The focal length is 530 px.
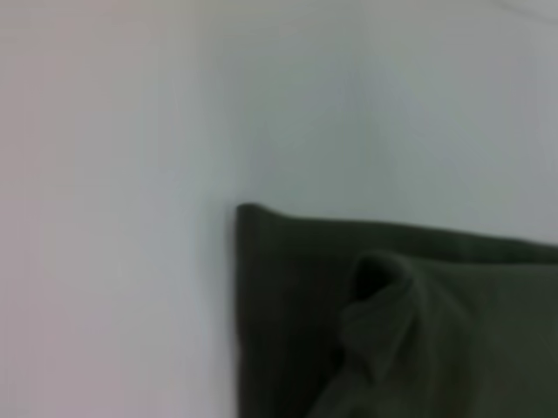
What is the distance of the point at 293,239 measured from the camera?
251 mm

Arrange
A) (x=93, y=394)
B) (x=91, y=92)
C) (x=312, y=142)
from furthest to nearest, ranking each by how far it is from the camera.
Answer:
(x=312, y=142) > (x=91, y=92) > (x=93, y=394)

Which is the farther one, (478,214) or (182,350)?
(478,214)

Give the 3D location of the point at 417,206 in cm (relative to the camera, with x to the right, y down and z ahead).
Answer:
(8.2, -0.3, 30.3)

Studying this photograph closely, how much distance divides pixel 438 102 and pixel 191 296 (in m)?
0.213

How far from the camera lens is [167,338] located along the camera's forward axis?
213 mm

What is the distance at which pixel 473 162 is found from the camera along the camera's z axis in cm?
34.0

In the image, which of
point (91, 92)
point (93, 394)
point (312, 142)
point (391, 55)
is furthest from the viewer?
point (391, 55)

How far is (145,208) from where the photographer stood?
0.227 m

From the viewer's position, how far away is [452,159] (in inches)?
13.04

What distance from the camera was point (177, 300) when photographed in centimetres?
22.0

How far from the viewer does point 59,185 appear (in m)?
0.214

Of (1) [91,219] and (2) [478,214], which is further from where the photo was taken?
(2) [478,214]

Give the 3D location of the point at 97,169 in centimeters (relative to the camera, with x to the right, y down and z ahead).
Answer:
(-7.3, -1.8, 22.3)

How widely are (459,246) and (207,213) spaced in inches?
5.98

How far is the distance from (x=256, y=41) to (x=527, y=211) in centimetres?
20.6

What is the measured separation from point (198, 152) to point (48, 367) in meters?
0.111

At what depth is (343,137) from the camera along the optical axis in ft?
0.967

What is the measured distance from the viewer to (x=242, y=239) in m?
0.240

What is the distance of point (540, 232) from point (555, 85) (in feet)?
0.459

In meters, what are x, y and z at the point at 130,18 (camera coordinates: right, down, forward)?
(-0.068, -0.093, 0.256)

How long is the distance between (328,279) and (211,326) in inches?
2.42

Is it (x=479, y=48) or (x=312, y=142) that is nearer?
(x=312, y=142)
